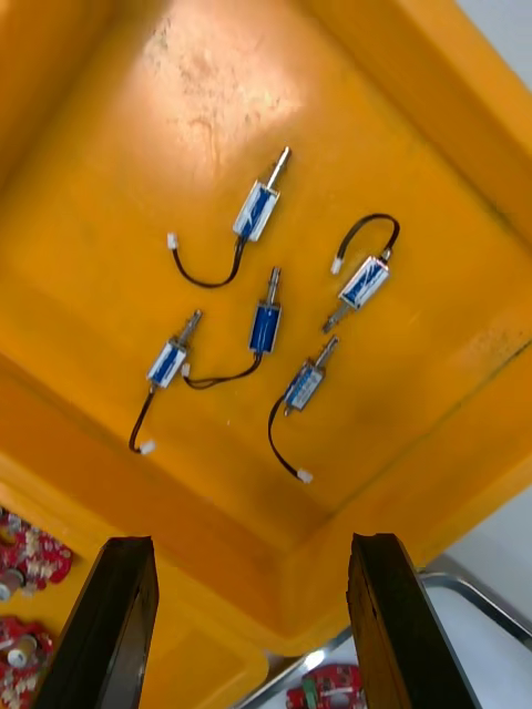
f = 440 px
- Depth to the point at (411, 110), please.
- 22.7 centimeters
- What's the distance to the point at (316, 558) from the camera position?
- 30.3 centimeters
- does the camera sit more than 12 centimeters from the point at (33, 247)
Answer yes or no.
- yes
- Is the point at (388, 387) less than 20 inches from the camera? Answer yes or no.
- yes
